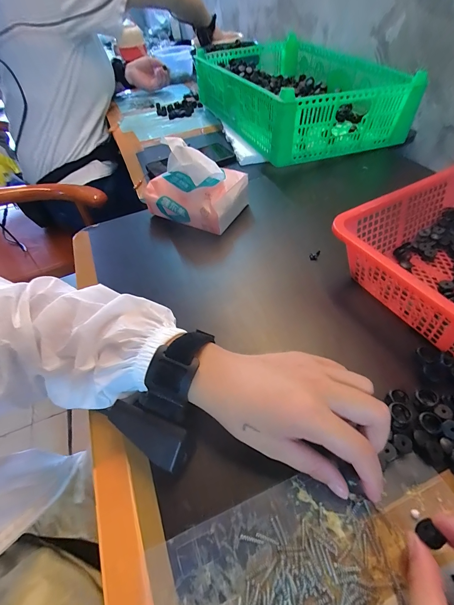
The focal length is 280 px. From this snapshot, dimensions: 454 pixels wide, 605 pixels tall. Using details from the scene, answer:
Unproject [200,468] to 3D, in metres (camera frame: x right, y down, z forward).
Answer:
(-0.021, 0.132, 0.226)

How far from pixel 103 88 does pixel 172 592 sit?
3.388 feet

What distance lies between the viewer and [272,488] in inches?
8.45

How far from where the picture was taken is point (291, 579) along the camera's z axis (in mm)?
178

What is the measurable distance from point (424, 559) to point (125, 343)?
0.24m

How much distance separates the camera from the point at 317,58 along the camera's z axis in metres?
0.70

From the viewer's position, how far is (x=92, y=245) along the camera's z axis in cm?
44.8

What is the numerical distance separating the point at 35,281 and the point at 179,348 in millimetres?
167

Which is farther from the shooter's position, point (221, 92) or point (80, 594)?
point (221, 92)

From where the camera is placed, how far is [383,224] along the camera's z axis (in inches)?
13.03

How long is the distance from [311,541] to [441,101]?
2.454 ft

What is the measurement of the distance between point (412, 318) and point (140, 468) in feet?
0.93

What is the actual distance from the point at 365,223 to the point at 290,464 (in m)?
0.26

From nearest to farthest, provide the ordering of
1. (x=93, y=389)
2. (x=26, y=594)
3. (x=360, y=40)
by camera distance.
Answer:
1. (x=93, y=389)
2. (x=26, y=594)
3. (x=360, y=40)

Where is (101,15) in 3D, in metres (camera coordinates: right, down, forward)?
(-0.286, -0.656, 0.648)

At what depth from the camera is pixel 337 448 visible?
0.600 feet

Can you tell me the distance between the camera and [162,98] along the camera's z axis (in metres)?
0.87

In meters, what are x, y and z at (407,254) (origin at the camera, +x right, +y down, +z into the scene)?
(0.218, -0.058, 0.342)

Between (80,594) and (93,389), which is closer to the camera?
(93,389)

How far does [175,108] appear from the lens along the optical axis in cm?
78.8

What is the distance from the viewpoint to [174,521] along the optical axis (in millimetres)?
207

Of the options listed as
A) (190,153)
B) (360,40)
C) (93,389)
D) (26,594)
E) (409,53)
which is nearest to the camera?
(93,389)
